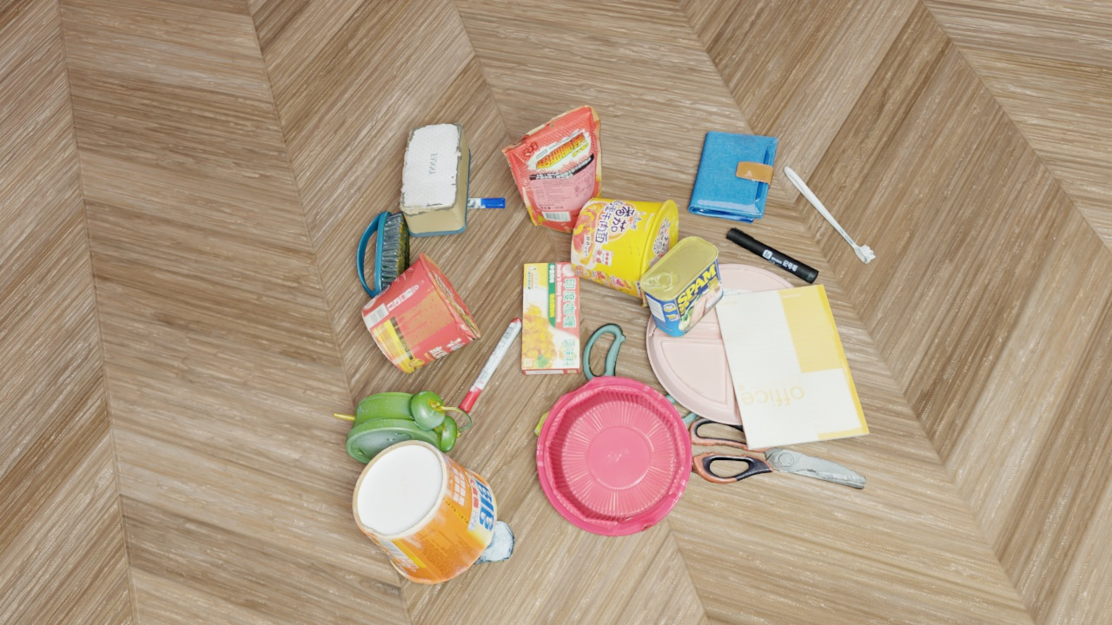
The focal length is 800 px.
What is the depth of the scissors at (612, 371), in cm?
103.4
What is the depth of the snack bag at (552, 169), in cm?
105.9
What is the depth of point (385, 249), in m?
1.101
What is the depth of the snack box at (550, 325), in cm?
107.8
